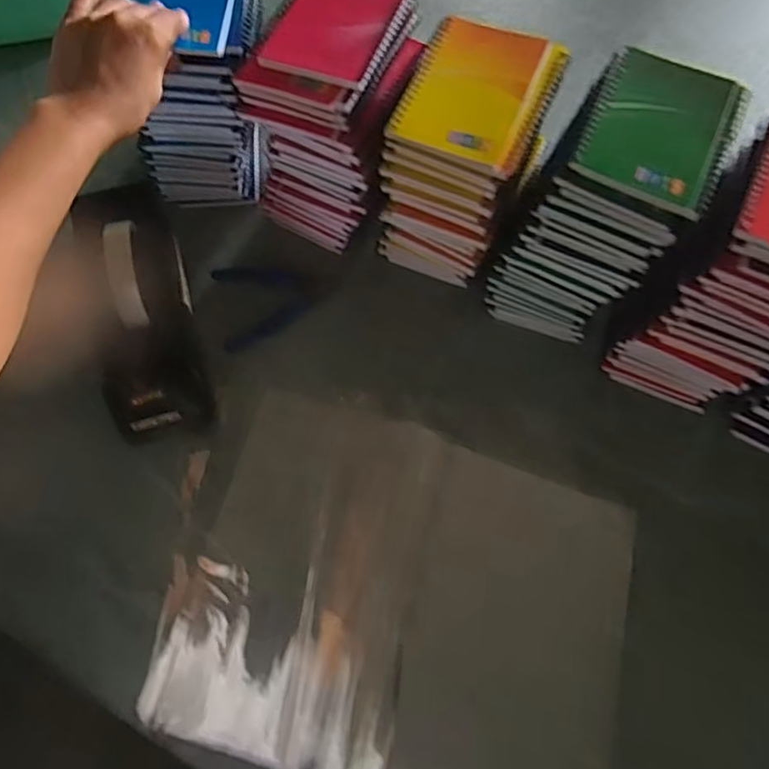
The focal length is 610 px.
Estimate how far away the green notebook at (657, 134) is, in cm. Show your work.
Edge pixels: (684, 64), (632, 198)
Real size ~ 9.7 cm
Size in pixels = sqrt((684 - 632)**2 + (198 - 64)**2) = 144 px
Distance = focal length * real size / size in pixels = 610 * 9.7 / 144 = 41.1 cm
